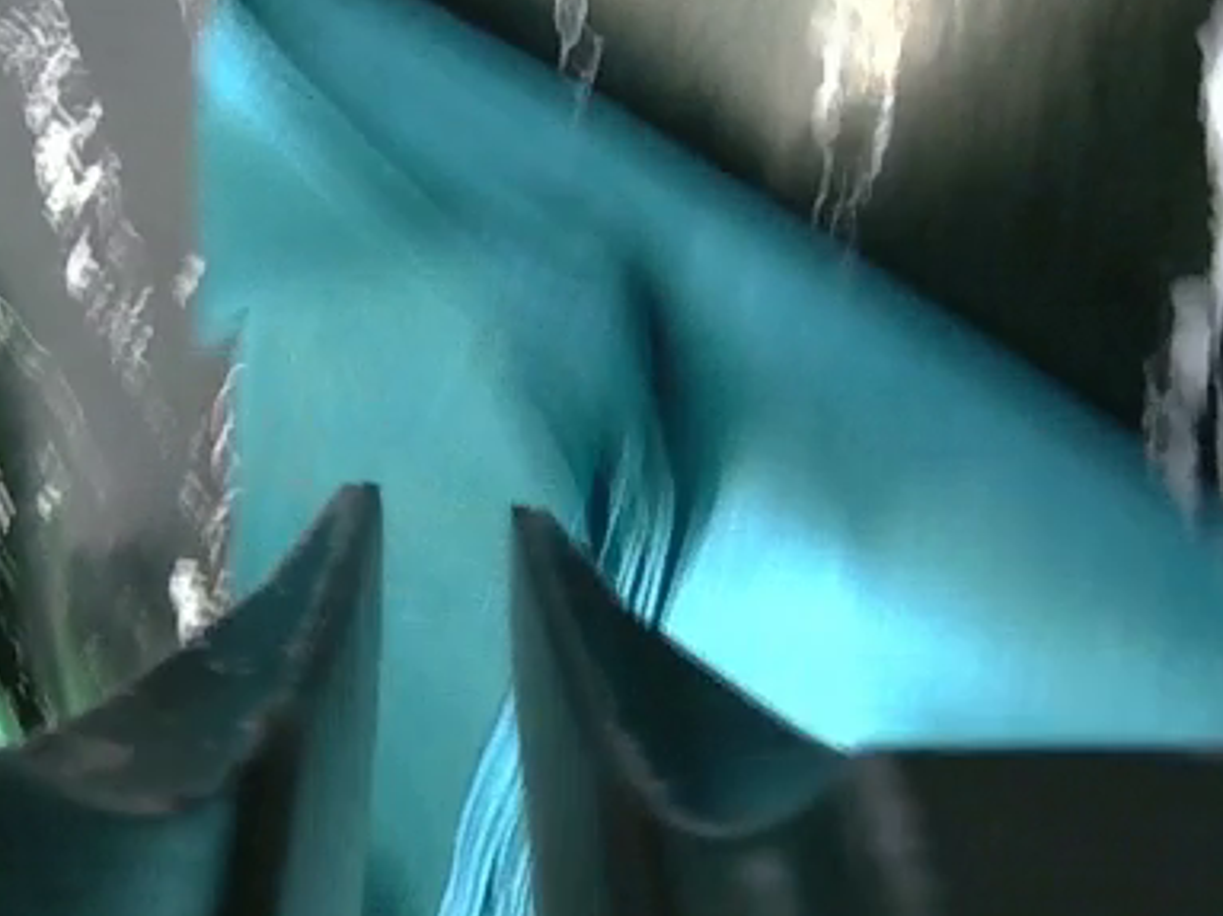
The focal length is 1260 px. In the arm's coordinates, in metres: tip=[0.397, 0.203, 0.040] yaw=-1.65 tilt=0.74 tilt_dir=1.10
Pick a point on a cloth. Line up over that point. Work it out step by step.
Cloth: pixel (493, 301)
Going straight down, the gripper lands at: (528, 456)
Error right in the image ≈ -0.003 m
Error up in the image ≈ 0.024 m
Image right, in the arm's axes = (cos(yaw), sin(yaw)) = (cos(-1.65), sin(-1.65)) = (-0.079, -0.997)
Image up, in the arm's axes = (-sin(yaw), cos(yaw)) = (0.997, -0.079)
Move = error right × image right + error up × image up = -0.003 × (-0.079, -0.997) + 0.024 × (0.997, -0.079) = (0.024, 0.001) m
Target = tip + move = (0.397, 0.203) + (0.024, 0.001) = (0.421, 0.204) m
Length of the move = √(0.024² + 0.001²) = 0.024 m
Lined up before moving (within 0.02 m)? 0.024 ≥ 0.02, so no
